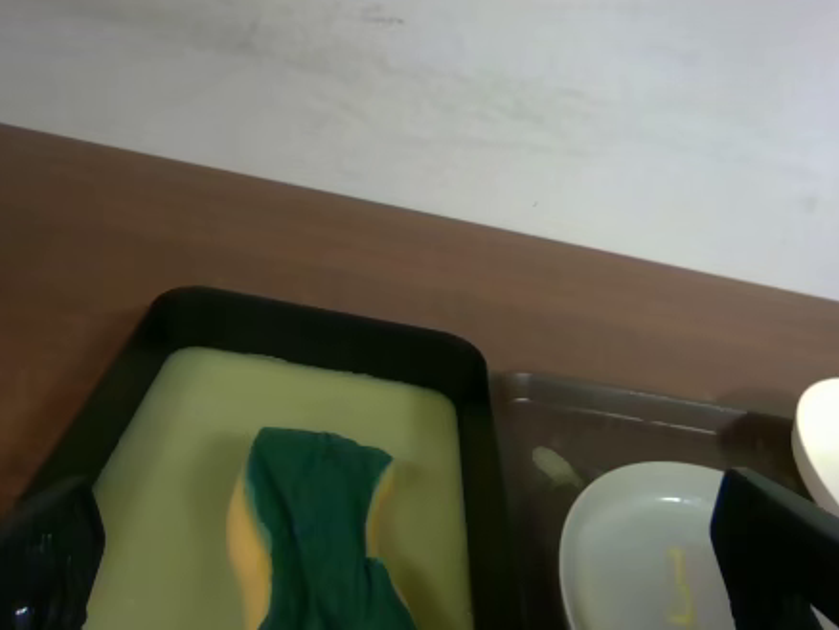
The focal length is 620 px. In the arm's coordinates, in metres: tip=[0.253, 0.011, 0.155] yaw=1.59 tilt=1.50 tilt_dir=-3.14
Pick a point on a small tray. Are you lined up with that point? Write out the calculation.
Small tray: at (583, 427)
Where the gripper would land if lowered straight down: below the image
Error right in the image ~ 0.149 m
Error up in the image ~ 0.228 m
Image right, in the arm's axes = (cos(yaw), sin(yaw)) = (cos(1.59), sin(1.59)) = (-0.019, 1.000)
Image up, in the arm's axes = (-sin(yaw), cos(yaw)) = (-1.000, -0.019)
Move = error right * image right + error up * image up = 0.149 * (-0.019, 1.000) + 0.228 * (-1.000, -0.019) = (-0.231, 0.145) m
New position = tip + move = (0.253, 0.011) + (-0.231, 0.145) = (0.022, 0.156) m
Distance to move = sqrt((-0.231)**2 + 0.145**2) = 0.273 m
Lined up (within 0.02 m)? 0.273 >= 0.02, so no
